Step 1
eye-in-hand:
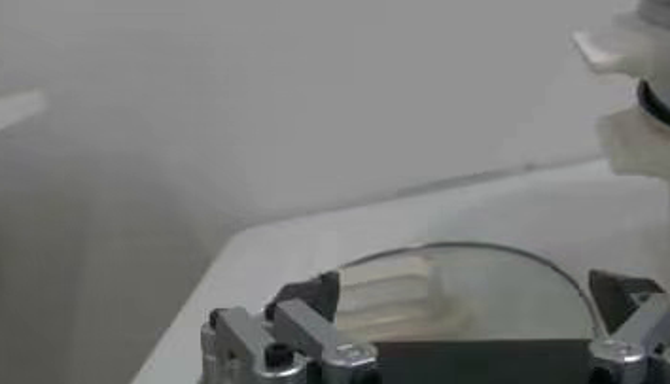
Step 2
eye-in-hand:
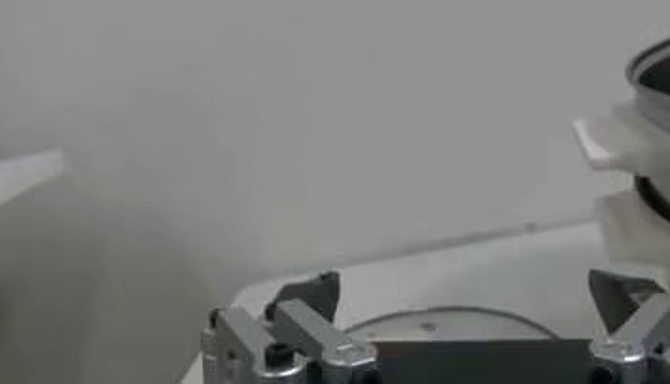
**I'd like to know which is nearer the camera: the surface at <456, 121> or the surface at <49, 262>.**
The surface at <456, 121>

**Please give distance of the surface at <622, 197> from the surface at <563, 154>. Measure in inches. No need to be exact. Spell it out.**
Eleven inches

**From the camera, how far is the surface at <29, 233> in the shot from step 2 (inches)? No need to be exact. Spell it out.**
Thirty-one inches

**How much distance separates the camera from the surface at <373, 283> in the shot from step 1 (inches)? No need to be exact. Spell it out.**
Sixteen inches

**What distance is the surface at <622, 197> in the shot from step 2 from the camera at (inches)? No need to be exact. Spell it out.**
Fifteen inches

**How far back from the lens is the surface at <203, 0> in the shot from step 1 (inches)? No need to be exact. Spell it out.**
Twenty-six inches

